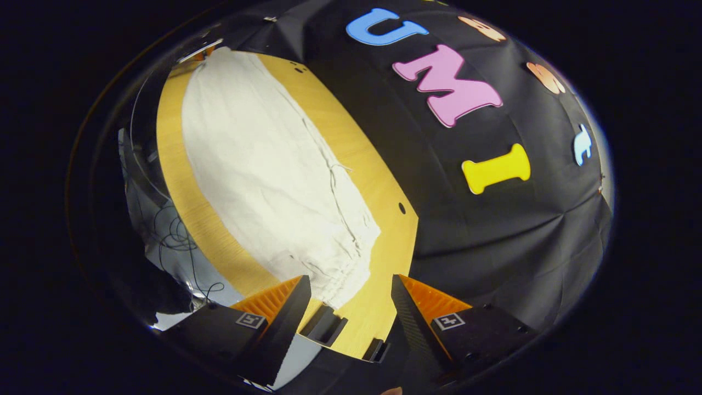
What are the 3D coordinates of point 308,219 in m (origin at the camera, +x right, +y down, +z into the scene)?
(-0.077, 0.036, 0.304)

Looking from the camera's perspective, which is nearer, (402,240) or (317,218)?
(317,218)

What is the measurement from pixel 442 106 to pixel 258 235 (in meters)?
0.760

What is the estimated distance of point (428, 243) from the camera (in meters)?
0.846

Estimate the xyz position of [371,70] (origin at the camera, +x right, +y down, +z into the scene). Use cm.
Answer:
(8.9, -67.2, 57.6)

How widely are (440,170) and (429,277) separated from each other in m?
0.574

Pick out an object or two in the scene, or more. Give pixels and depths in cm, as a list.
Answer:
- trousers (263,175): 26.6 cm
- bench (378,181): 65.4 cm

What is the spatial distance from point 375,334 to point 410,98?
894mm

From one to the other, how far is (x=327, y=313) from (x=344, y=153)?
0.490 meters

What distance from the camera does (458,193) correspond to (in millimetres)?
706

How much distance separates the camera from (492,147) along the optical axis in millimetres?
510

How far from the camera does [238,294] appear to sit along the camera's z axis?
15.2cm

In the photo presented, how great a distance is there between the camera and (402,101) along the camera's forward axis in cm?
61.1

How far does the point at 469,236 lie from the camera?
0.731 meters

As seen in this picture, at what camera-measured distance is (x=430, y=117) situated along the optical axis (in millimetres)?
591

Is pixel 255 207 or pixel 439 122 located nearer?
pixel 255 207

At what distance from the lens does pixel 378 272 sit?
0.388 m

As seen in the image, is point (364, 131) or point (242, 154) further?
point (364, 131)
